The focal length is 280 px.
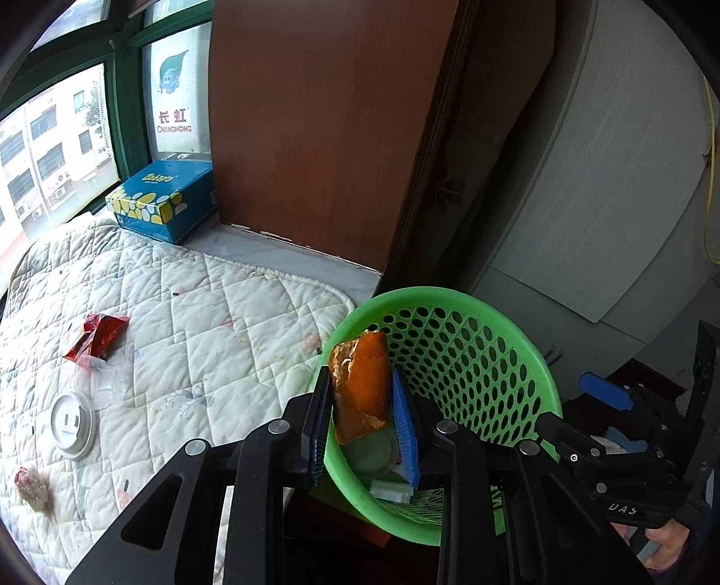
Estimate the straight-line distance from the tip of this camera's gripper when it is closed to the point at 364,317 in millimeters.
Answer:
146

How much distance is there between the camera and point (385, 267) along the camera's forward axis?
0.390 m

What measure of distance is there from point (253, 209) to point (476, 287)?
1.702 feet

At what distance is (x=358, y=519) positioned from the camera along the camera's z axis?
34.2cm

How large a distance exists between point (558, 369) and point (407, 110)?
88.8 cm

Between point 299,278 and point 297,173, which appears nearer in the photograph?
point 297,173

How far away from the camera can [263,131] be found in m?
0.285

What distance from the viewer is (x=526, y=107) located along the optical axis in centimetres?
39.9

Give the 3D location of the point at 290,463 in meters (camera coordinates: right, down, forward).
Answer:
(-0.019, 0.043, 0.066)

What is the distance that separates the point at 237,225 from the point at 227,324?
8.01 inches

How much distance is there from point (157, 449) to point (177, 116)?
0.990 meters

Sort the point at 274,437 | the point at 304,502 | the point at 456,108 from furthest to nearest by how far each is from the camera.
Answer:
the point at 456,108 > the point at 304,502 > the point at 274,437

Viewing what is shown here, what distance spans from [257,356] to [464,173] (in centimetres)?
54.3

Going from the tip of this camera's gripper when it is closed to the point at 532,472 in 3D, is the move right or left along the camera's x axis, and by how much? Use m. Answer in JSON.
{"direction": "right", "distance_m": 0.046}

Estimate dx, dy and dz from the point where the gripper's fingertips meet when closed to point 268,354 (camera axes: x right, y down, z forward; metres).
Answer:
(-0.098, 0.018, 0.156)

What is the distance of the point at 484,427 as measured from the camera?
34.2cm

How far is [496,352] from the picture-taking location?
32.3 cm

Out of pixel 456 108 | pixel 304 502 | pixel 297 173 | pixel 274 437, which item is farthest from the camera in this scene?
pixel 456 108

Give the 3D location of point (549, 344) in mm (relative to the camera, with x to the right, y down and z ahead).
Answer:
(556, 112, 669)

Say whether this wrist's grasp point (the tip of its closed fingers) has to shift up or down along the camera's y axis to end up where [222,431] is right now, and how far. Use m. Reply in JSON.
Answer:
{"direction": "down", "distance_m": 0.087}

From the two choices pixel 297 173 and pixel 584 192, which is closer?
pixel 297 173

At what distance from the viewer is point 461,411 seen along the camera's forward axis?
0.396 metres

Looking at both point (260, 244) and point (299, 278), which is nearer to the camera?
point (299, 278)

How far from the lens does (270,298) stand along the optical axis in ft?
1.090

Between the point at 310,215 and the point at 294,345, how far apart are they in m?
0.182

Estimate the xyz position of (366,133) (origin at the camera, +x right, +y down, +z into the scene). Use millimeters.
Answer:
(7, -186, 258)

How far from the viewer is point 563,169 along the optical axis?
1.166ft
